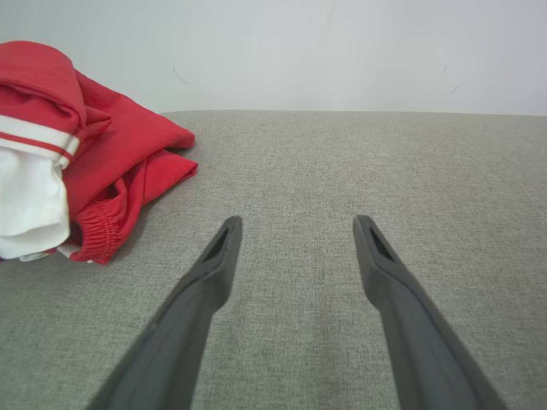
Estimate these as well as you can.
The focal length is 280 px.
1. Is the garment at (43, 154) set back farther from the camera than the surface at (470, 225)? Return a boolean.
False
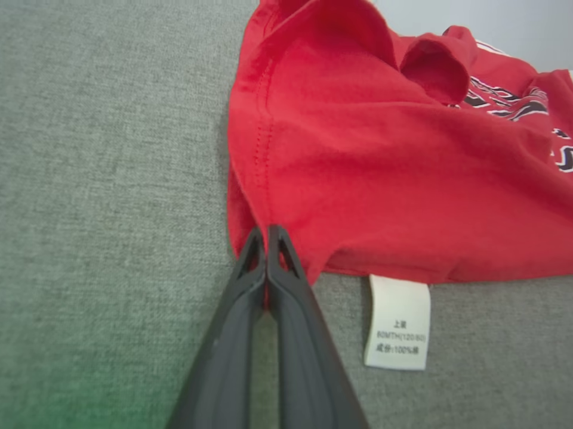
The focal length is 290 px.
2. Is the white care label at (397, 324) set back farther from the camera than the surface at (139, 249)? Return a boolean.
True
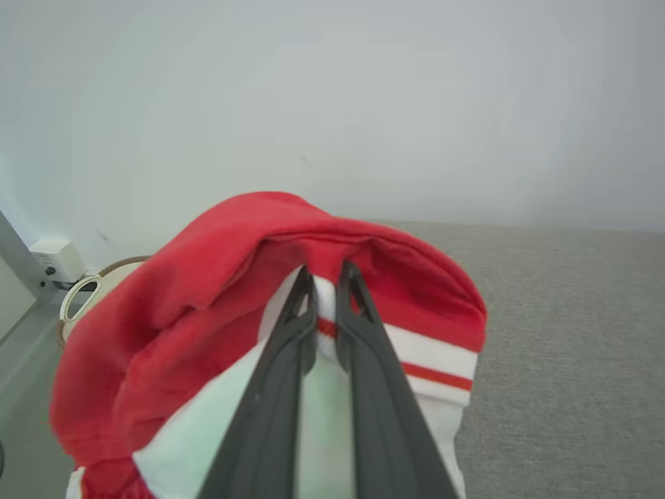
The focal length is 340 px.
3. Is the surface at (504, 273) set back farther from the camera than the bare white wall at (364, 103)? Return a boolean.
False
